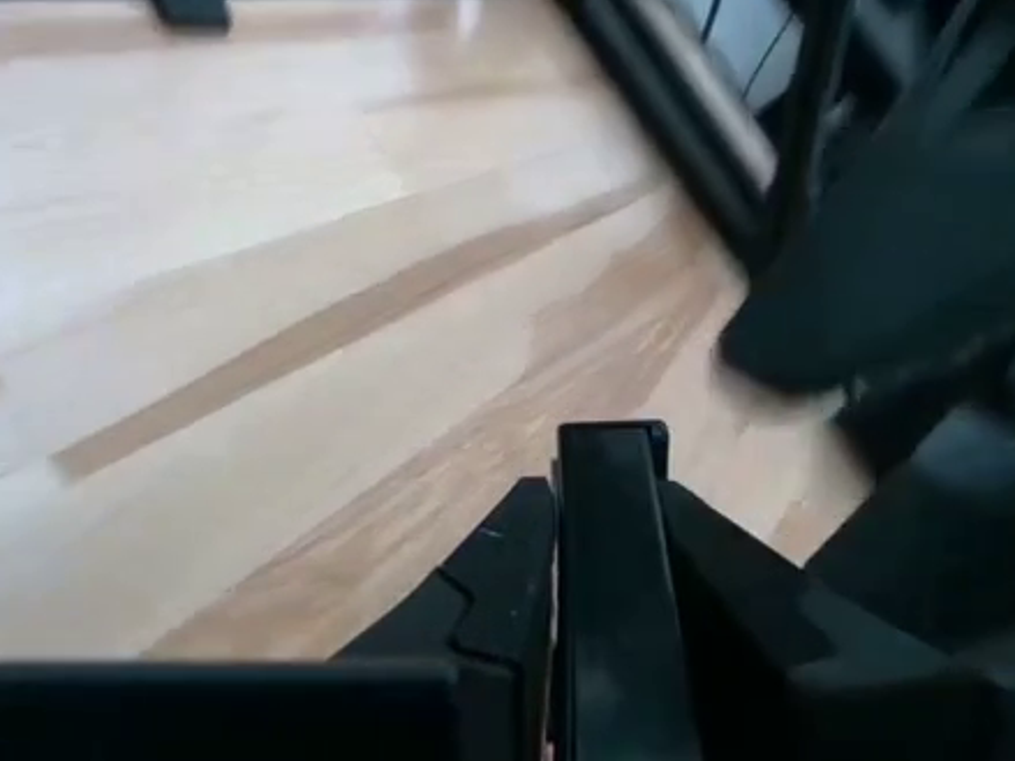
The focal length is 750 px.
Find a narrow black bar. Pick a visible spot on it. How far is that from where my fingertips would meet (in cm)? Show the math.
Where the fingertips would meet: at (599, 511), depth: about 10.9 cm
Narrow black bar: at (613, 484), depth: about 9.8 cm
Ahead = object depth - fingertip depth = 9.8 - 10.9 = -1.1 cm
Right of the fingertips: about 0.1 cm
Down from the fingertips: about -0.5 cm
Straight-line distance = sqrt(ahead^2 + right^2 + down^2) = sqrt((-1.1)^2 + 0.1^2 + (-0.5)^2) = 1.2 cm
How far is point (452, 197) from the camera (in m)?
0.320
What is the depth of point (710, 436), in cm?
36.9
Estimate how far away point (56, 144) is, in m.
0.217
